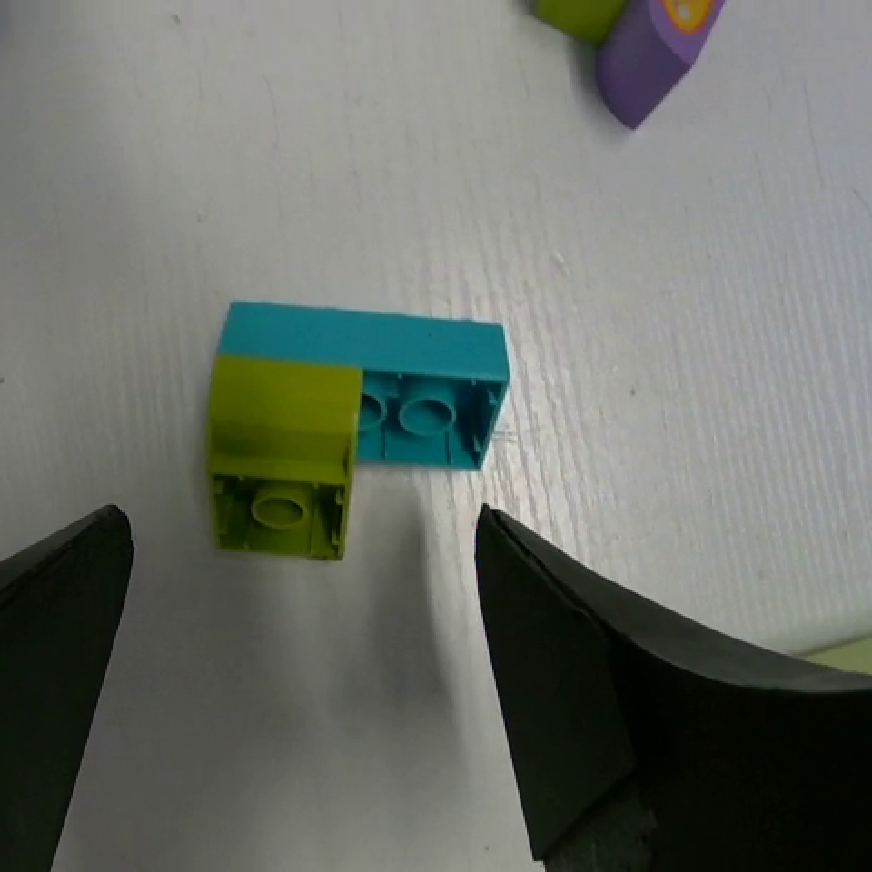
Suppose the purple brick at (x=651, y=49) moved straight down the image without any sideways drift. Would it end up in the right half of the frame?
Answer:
yes
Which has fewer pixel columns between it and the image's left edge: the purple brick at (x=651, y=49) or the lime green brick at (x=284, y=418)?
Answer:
the lime green brick
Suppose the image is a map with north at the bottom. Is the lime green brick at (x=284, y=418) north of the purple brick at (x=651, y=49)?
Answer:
yes
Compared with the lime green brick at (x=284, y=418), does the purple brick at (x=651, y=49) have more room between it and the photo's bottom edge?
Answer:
yes
